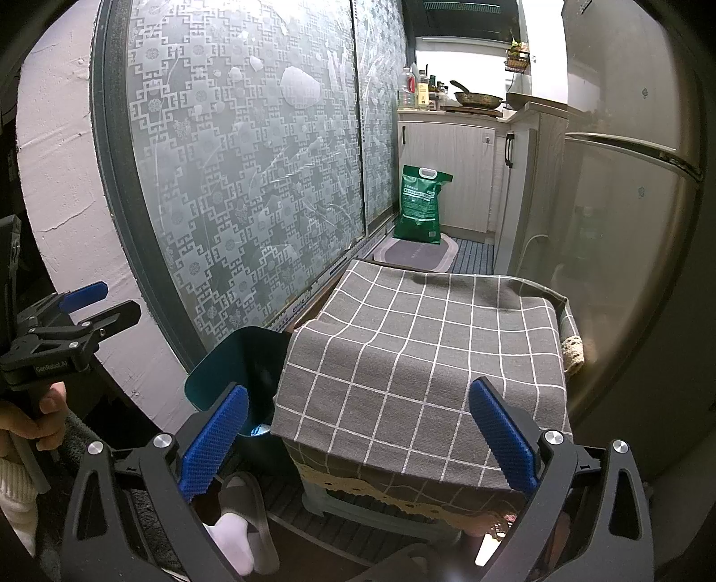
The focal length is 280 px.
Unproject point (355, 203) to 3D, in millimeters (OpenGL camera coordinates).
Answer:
(-5, 417, -1109)

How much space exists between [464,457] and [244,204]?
0.650 metres

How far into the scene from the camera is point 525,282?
300 mm

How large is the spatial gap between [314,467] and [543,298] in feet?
1.103

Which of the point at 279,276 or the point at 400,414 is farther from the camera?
the point at 279,276

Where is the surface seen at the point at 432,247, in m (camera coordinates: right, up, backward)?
(0.404, 0.293, -1.431)

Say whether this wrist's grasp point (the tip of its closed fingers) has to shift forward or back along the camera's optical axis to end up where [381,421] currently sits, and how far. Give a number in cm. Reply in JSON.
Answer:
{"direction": "forward", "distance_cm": 8.4}

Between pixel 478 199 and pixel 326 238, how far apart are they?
0.916 metres

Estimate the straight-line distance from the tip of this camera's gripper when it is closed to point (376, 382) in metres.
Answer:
0.105

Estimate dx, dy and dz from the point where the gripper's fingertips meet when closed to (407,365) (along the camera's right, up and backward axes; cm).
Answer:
(4.2, -1.8, -10.0)

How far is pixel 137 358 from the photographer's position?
37.1cm

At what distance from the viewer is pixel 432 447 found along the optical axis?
0.194 metres

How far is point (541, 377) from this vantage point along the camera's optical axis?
0.203 meters

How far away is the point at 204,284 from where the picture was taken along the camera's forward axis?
544mm

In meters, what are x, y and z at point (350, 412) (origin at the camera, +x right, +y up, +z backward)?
(-0.006, -0.095, -0.223)

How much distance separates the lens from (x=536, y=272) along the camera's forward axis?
1.844 ft

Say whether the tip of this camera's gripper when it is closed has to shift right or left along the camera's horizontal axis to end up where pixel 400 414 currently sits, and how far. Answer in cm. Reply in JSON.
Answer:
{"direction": "right", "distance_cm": 3.5}

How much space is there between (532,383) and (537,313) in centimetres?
11.2

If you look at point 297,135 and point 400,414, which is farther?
point 297,135

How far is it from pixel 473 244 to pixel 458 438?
146.6cm

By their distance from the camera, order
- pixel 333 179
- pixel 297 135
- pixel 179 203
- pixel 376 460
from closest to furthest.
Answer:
pixel 376 460 < pixel 179 203 < pixel 297 135 < pixel 333 179

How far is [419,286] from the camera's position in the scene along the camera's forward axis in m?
0.355

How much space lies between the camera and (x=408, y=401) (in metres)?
0.215

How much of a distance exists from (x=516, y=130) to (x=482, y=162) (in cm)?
52.0

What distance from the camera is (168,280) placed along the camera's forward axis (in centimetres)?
44.7

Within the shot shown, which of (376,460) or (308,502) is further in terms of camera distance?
(308,502)

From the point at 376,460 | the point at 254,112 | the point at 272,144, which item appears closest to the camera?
the point at 376,460
